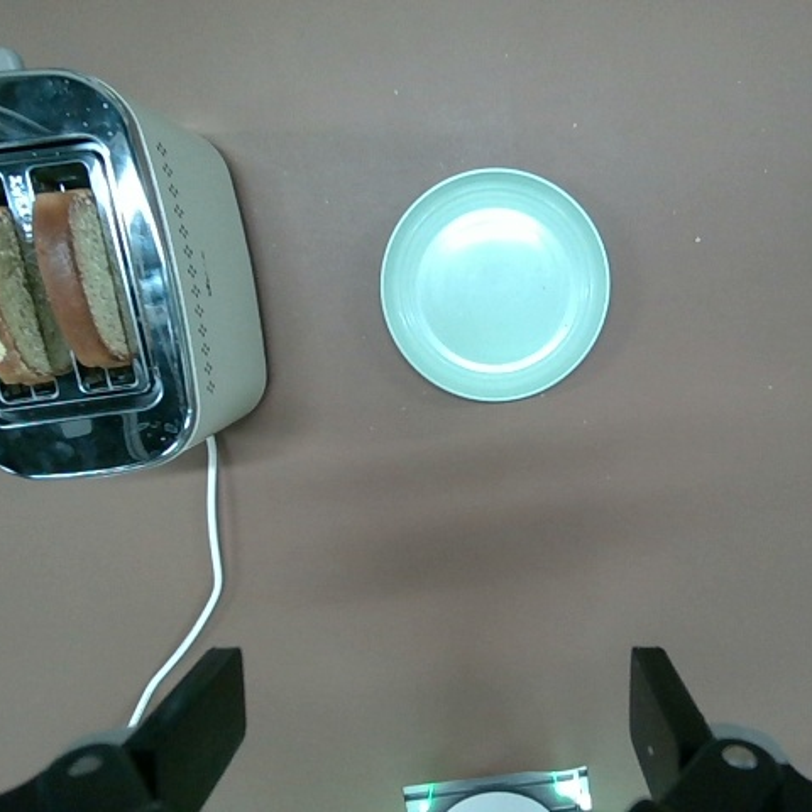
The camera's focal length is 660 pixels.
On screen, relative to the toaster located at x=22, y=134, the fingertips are lower.
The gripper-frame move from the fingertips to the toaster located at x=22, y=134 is 26.2cm to the left, 20.8cm up and 24.1cm forward.
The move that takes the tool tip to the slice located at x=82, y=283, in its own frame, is 22.1cm to the left, 11.9cm up and 22.4cm forward.
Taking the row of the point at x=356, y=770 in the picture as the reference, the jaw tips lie above it.
